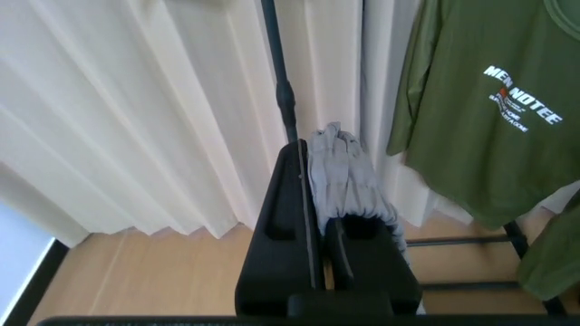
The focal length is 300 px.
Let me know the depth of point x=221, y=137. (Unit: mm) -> About 824 mm.
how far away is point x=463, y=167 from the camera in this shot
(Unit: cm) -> About 68.3 cm.
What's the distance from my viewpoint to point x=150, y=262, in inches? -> About 51.5 in.
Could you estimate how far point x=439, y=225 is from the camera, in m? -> About 1.150 m.
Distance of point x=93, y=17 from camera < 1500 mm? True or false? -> True.
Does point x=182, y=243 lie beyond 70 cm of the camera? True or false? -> True.
